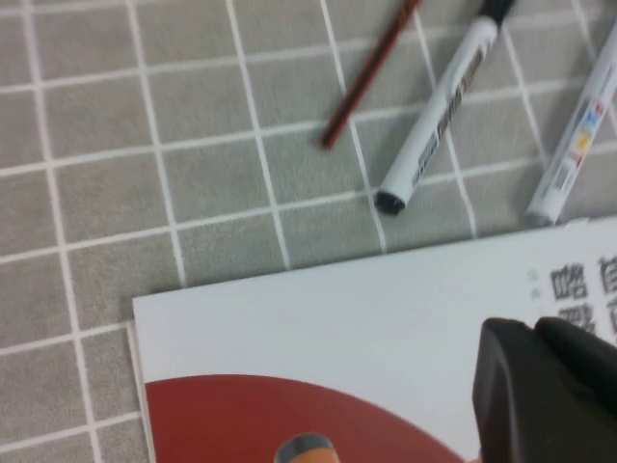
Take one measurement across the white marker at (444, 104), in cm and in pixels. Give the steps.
True span ~ 1.4 cm
Edge pixels: (431, 97), (455, 110)
Span in the image = sqrt((455 - 431)**2 + (110 - 97)**2) = 27 px
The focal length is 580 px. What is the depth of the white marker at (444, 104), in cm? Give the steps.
Distance = focal length * true span / span in the image = 580 * 1.4 / 27 = 30.1 cm
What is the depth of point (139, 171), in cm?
27.3
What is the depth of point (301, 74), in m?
0.29
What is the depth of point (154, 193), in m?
0.27
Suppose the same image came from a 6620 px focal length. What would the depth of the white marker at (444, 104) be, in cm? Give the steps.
Distance = focal length * true span / span in the image = 6620 * 1.4 / 27 = 343.3 cm
